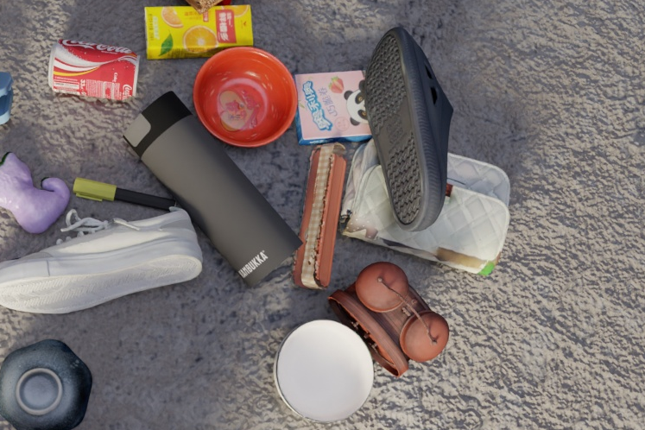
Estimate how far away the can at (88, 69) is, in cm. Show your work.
Edges: (48, 64), (137, 76)
Actual size across the line of sight ≈ 10.9 cm
Size in pixels = √((137 − 48)² + (76 − 64)²) = 90 px
Focal length ≈ 790 px
Distance from the camera = focal length × actual size / size in pixels = 790 × 10.9 / 90 = 95.7 cm
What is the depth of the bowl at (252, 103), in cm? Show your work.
Edges: (193, 98), (297, 98)
Actual size across the line of sight ≈ 13.0 cm
Size in pixels = 297 − 193 = 104 px
Distance from the camera = focal length × actual size / size in pixels = 790 × 13.0 / 104 = 98.8 cm
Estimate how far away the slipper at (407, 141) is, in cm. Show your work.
Edges: (385, 32), (436, 219)
Actual size across the line of sight ≈ 22.3 cm
Size in pixels = √((436 − 385)² + (219 − 32)²) = 194 px
Distance from the camera = focal length × actual size / size in pixels = 790 × 22.3 / 194 = 90.8 cm
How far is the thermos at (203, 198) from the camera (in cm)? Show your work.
Edges: (146, 107), (279, 268)
Actual size across the line of sight ≈ 24.7 cm
Size in pixels = √((279 − 146)² + (268 − 107)²) = 209 px
Distance from the camera = focal length × actual size / size in pixels = 790 × 24.7 / 209 = 93.4 cm
